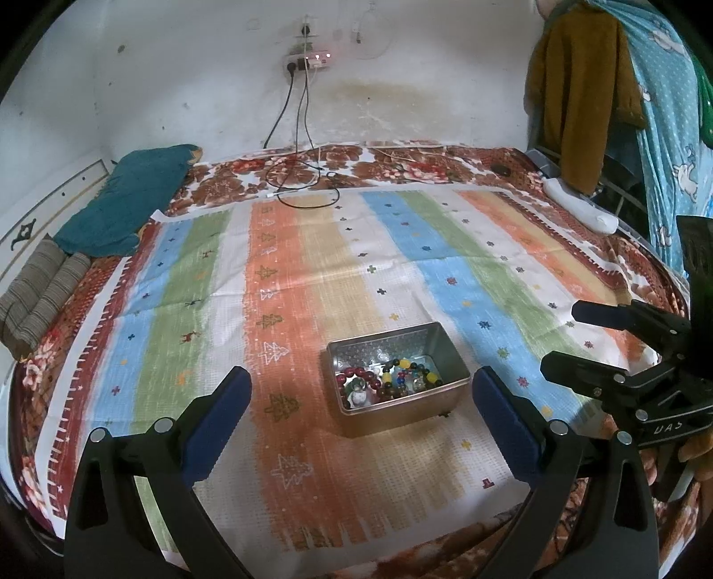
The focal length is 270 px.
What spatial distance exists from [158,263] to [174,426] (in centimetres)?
63.4

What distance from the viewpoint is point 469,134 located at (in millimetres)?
1116

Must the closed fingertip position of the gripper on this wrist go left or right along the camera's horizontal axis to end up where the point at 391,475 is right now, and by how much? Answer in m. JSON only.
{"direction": "right", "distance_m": 0.033}

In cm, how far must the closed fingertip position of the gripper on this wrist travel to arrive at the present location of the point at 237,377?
5.9

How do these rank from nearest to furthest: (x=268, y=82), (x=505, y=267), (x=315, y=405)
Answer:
(x=315, y=405)
(x=505, y=267)
(x=268, y=82)

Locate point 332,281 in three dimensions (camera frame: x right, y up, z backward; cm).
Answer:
(-5.2, 2.2, -49.2)

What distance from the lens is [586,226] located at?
2.619ft

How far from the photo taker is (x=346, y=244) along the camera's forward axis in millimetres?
586

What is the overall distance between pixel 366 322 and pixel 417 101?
107.9cm

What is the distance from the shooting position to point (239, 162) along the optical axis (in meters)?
0.94

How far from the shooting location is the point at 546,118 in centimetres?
89.4

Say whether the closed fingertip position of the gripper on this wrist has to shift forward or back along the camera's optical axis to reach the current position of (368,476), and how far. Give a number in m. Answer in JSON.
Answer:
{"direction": "forward", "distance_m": 0.111}

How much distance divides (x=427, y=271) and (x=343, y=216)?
0.29 m

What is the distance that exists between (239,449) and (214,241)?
50.3 centimetres

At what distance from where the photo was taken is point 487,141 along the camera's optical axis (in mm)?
1154

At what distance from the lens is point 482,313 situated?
44.3cm

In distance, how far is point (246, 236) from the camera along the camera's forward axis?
23.76 inches

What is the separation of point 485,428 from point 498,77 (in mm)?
1478

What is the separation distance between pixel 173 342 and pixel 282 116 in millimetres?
973

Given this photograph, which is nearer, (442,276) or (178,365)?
(178,365)

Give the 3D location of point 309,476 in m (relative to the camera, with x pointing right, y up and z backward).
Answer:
(-0.053, -0.190, -0.236)

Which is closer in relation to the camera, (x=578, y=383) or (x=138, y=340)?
(x=578, y=383)

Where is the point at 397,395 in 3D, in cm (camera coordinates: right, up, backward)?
(4.4, -12.6, -32.0)

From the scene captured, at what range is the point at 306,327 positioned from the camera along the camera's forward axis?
407 millimetres

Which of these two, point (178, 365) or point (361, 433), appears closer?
point (361, 433)

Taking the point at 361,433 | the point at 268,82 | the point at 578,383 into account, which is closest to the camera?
the point at 578,383

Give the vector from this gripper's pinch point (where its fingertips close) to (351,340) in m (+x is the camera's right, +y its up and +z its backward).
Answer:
(-0.011, -0.020, -0.187)
